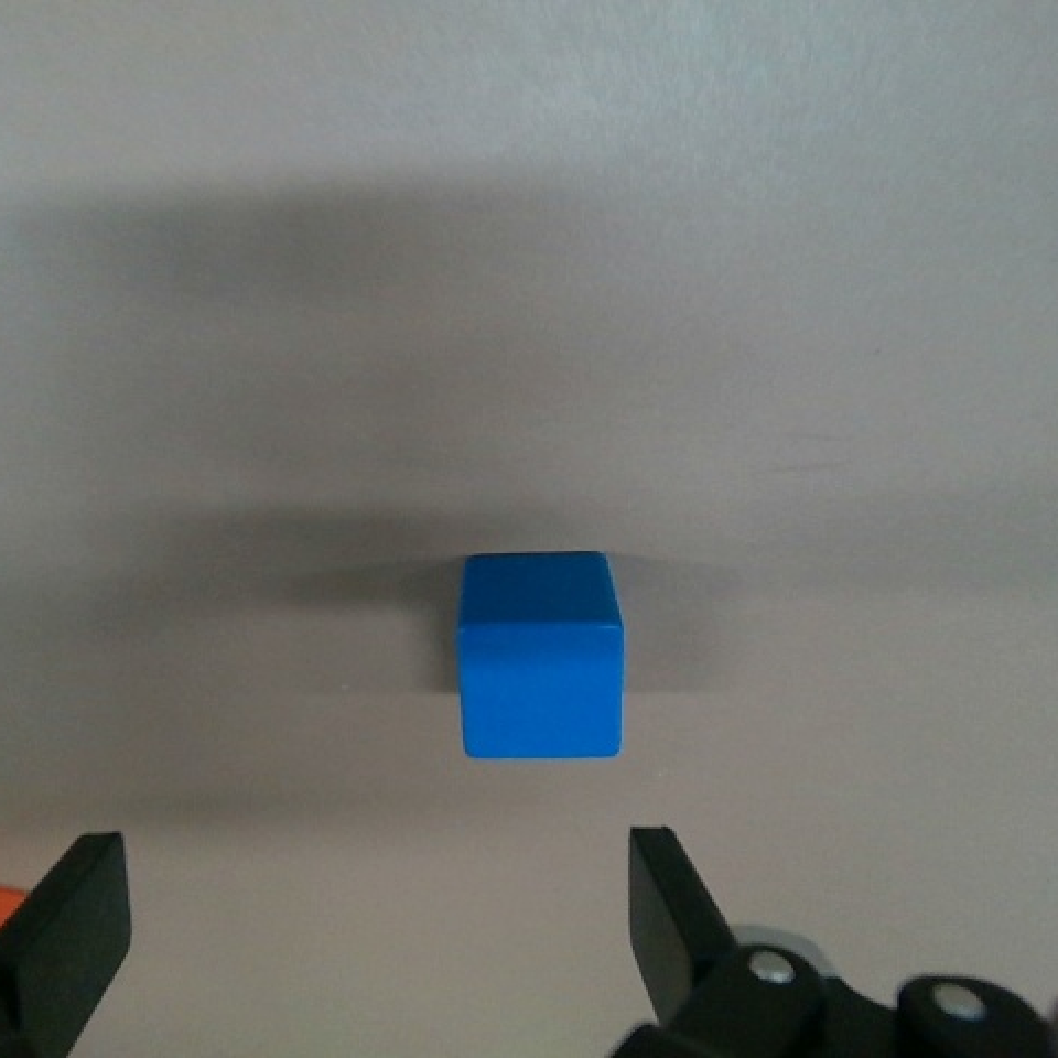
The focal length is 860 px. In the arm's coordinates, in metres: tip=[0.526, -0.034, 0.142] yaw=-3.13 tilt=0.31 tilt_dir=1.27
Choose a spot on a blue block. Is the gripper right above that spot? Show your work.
Blue block: at (541, 616)
Where the gripper would land: (440, 535)
Gap right in the image ≈ 0.034 m
Gap up in the image ≈ -0.007 m
Image right, in the arm's axes = (cos(yaw), sin(yaw)) = (cos(-3.13), sin(-3.13)) = (-1.000, -0.012)
Image up, in the arm's axes = (-sin(yaw), cos(yaw)) = (0.012, -1.000)
Move = gap right * image right + gap up * image up = 0.034 * (-1.000, -0.012) + (-0.007) * (0.012, -1.000) = (-0.034, 0.007) m
Goal = tip + move = (0.526, -0.034) + (-0.034, 0.007) = (0.492, -0.027) m
Length of the move = sqrt((-0.034)^2 + 0.007^2) = 0.035 m
Lined up (within 0.02 m)? 0.035 >= 0.02, so no
